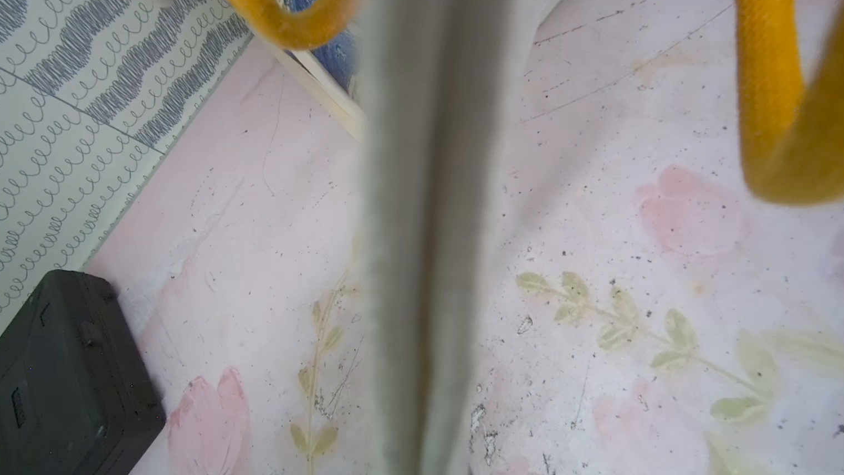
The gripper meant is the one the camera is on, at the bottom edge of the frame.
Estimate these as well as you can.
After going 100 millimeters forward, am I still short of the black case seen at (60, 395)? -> yes
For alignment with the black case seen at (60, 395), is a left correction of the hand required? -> yes
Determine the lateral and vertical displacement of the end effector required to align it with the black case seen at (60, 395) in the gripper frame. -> 354 millimeters left and 185 millimeters down
